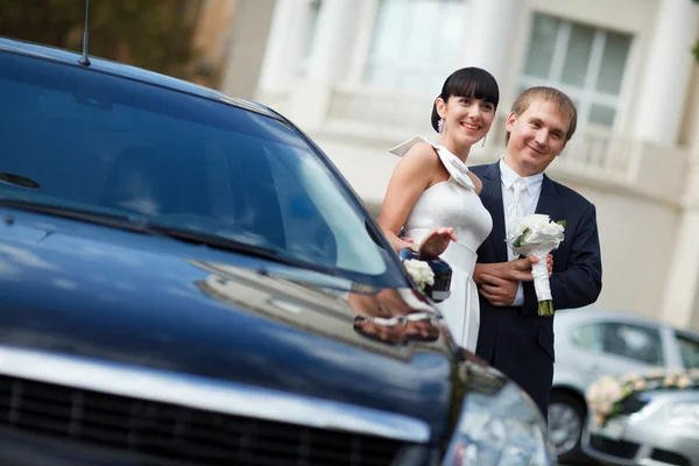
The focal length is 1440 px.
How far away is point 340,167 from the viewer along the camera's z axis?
23516 mm

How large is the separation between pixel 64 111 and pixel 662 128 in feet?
66.1

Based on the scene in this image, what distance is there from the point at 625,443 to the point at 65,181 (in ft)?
25.2

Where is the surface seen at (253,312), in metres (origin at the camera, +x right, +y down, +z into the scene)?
(-0.22, 0.19, 3.35)

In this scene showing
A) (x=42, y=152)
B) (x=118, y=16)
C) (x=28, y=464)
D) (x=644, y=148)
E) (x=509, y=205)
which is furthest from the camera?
(x=118, y=16)

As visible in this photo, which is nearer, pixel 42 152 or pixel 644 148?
pixel 42 152

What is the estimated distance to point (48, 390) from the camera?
290cm

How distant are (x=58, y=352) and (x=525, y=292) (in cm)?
274

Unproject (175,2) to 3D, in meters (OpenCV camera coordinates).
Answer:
(-5.55, -7.33, 45.94)

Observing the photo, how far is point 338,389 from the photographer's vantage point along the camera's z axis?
10.1ft

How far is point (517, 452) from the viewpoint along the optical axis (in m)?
3.27

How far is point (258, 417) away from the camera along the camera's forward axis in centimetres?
295

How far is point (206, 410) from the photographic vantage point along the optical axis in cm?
293

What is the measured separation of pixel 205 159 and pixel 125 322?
1506 millimetres

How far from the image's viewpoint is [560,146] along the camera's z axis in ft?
18.1

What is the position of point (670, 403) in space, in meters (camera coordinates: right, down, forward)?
(2.43, 1.29, 10.94)

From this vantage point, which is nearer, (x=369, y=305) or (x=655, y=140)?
(x=369, y=305)

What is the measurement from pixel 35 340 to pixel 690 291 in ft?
70.4

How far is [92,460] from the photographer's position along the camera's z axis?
9.37ft

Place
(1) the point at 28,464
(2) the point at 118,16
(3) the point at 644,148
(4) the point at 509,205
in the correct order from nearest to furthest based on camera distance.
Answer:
1. (1) the point at 28,464
2. (4) the point at 509,205
3. (3) the point at 644,148
4. (2) the point at 118,16

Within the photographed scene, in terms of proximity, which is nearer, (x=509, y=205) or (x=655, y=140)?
(x=509, y=205)

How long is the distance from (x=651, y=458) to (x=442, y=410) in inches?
310

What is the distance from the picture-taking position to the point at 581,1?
23.7 meters
